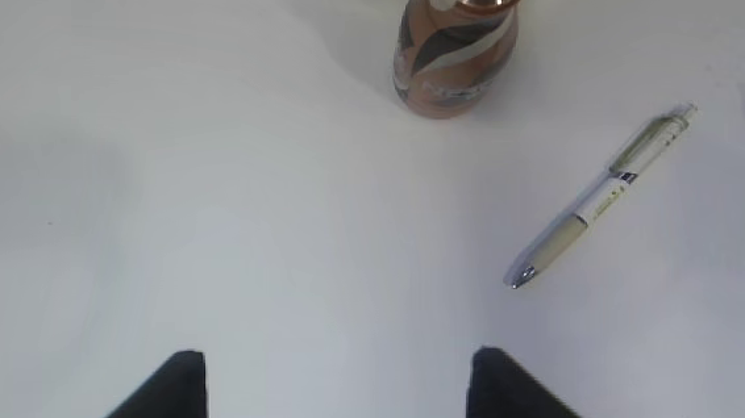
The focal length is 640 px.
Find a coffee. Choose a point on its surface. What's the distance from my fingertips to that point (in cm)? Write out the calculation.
Where the fingertips would meet: pixel (337, 395), depth ~ 12.0 cm
Coffee: pixel (462, 23), depth ~ 26.8 cm
Forward = object depth - fingertip depth = 26.8 - 12.0 = 14.8 cm
Right of the fingertips ~ 5.4 cm
Down from the fingertips ~ -11.5 cm
Distance = sqrt(forward**2 + right**2 + down**2) = sqrt(14.8**2 + 5.4**2 + (-11.5)**2) = 19.5 cm
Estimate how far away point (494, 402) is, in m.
0.10
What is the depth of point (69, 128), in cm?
39.7
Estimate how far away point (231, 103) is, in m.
0.40
